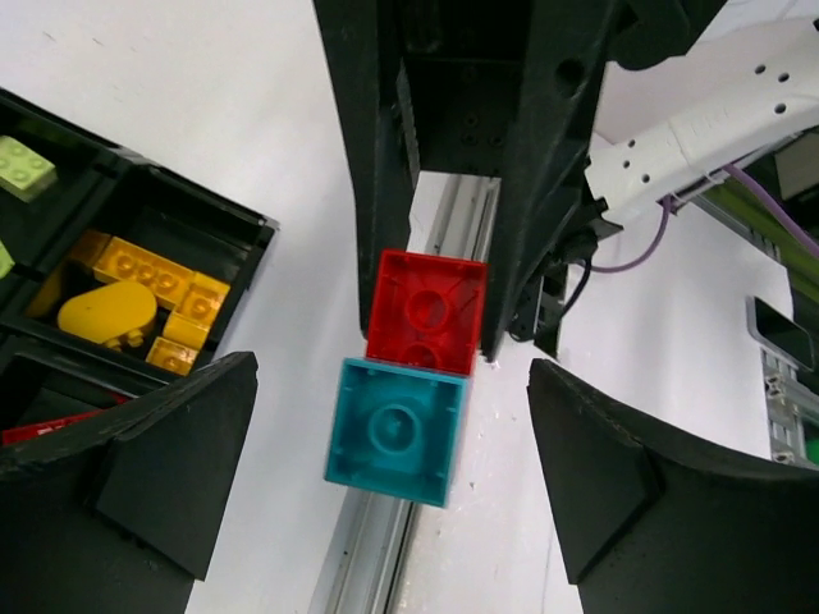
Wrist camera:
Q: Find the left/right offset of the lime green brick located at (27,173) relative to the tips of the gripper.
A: From here, 287 millimetres left.
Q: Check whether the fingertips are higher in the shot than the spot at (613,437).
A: Yes.
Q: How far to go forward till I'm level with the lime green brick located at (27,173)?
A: About 237 millimetres along the axis.
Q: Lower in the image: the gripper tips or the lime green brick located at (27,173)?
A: The gripper tips are lower in the image.
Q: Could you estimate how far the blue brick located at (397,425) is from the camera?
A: The blue brick located at (397,425) sits about 132 millimetres away.
